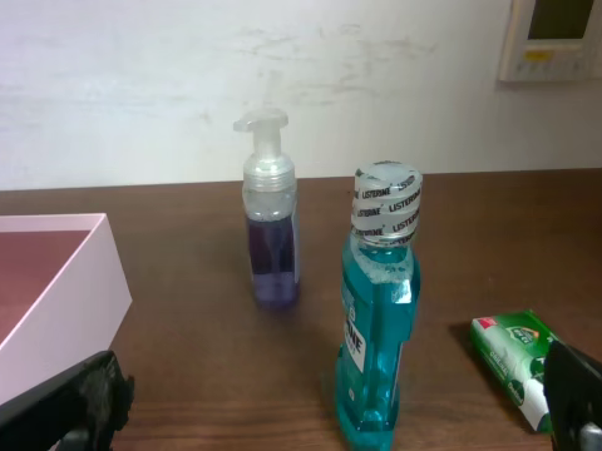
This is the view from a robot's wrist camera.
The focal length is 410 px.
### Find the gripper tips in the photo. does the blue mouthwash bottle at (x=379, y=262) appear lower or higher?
In the photo, the blue mouthwash bottle at (x=379, y=262) appears higher than the gripper tips.

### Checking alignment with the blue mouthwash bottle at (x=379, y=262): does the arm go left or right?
Right, no doubt.

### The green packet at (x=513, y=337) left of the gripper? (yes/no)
No.

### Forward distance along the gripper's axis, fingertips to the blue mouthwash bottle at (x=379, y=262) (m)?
0.094 m more.

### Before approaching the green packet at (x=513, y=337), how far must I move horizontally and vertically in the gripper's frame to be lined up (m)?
In the tool frame, pointing the fingers straight at the green packet at (x=513, y=337) calls for a shift of 0.142 m right and 0.125 m down.

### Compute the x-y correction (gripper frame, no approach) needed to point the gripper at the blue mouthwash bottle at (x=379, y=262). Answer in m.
It's 0.029 m right and 0.024 m down in the gripper's frame.

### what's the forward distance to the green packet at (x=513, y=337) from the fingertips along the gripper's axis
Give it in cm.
About 16.2 cm, forward only.

